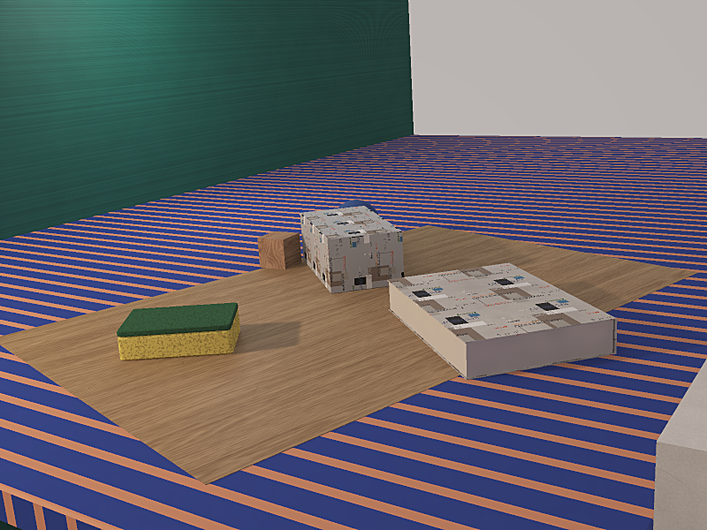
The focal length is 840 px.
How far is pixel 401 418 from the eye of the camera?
64.2cm

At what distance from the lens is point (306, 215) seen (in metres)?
1.08

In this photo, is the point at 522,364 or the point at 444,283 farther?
the point at 444,283

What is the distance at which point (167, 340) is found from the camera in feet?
2.59

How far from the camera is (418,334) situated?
815 mm

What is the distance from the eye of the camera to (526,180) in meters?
1.61

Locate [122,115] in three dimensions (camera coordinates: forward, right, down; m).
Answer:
(1.555, -0.427, -0.277)

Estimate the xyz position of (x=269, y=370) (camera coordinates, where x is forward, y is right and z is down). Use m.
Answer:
(0.750, -0.075, 0.094)

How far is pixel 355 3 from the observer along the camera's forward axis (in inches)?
85.10

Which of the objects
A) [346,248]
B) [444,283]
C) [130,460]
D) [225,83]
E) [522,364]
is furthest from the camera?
[225,83]

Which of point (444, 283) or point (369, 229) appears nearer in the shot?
point (444, 283)

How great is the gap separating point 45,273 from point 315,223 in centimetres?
39.1

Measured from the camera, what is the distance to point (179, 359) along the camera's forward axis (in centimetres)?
79.1

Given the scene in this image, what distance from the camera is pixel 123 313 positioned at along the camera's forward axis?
94.2cm

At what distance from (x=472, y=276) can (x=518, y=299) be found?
0.311 ft

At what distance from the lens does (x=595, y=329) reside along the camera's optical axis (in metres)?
0.73

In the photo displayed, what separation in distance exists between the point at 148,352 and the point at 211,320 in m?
0.07

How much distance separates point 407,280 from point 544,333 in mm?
201

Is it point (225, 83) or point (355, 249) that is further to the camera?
point (225, 83)

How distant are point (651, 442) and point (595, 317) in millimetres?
171

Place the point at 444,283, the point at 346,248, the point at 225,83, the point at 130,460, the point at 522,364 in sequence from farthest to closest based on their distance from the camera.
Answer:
the point at 225,83 → the point at 346,248 → the point at 444,283 → the point at 522,364 → the point at 130,460

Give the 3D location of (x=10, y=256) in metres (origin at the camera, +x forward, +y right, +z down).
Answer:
(1.249, -0.509, -0.012)

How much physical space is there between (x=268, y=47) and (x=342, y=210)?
907mm
